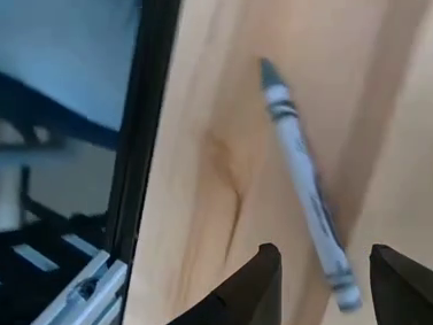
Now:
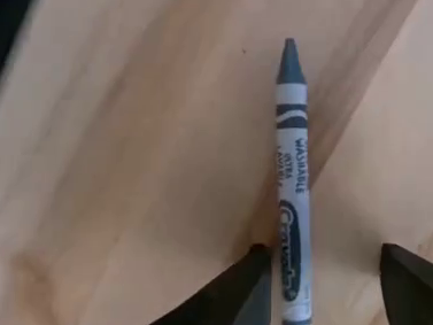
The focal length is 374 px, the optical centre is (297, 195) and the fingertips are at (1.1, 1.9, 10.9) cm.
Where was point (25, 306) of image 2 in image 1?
[214, 170]
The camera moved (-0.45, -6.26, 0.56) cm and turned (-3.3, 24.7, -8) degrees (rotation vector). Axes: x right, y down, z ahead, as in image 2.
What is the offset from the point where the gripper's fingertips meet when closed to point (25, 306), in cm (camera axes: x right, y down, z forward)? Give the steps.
In image 1: (214, 170)
Lens distortion: small
Without the rotation = (214, 170) rotated by (3.3, -24.7, 8) degrees = (20, 113)
Parallax in y = 113 - 306 = -193 px
Pixels from centre = 113 - 195 = -82 px
Depth = (focal length × move down - pixels from centre × move ahead) / parallax = (374 × (-6.26) - (-82) × 0.56) / (-193) = (-2341.24 - (-45.92)) / (-193) = -2295.32 / (-193) = 11.9 cm
Right of the camera ≈ -8.8 cm
Down from the camera ≈ 3.6 cm
Offset = (right, down, depth) - fingertips = (-8.8, 3.6, 11.9) - (1.1, 1.9, 10.9) = (-9.9, 1.7, 1.0) cm
Would closing now pinch that exact spot? no
